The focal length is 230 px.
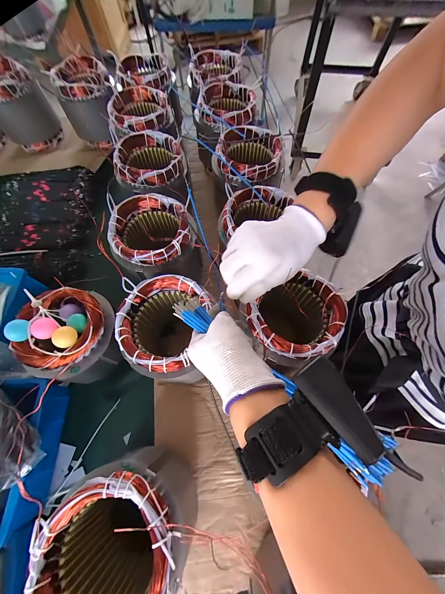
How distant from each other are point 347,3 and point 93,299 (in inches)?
67.35

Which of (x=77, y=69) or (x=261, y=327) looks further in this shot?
(x=77, y=69)

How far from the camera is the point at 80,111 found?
62.9cm

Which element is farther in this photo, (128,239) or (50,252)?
(50,252)

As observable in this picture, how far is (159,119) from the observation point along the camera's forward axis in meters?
0.54

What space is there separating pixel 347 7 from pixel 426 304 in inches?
65.38

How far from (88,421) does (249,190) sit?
514 millimetres

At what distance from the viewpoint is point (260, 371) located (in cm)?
19.2

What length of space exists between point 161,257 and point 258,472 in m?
0.31

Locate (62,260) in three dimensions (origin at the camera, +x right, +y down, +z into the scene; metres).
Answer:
(-0.368, -0.085, 0.528)

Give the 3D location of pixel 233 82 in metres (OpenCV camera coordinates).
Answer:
(0.027, -0.544, 0.583)

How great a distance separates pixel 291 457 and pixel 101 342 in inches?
13.44

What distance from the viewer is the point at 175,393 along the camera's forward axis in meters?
0.42

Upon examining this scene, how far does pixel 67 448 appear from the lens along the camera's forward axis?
0.41 metres

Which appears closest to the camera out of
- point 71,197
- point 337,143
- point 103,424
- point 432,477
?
point 337,143

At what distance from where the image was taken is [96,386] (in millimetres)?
435

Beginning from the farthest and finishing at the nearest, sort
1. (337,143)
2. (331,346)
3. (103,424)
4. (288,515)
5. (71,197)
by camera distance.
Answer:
(71,197) → (103,424) → (331,346) → (337,143) → (288,515)

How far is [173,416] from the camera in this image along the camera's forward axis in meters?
0.41

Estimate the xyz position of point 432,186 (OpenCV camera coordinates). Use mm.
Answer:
(1720, -905, 1878)

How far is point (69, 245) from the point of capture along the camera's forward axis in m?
0.54

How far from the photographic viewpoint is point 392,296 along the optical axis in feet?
1.23

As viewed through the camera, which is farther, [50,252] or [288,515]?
[50,252]

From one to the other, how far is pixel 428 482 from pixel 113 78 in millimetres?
1858
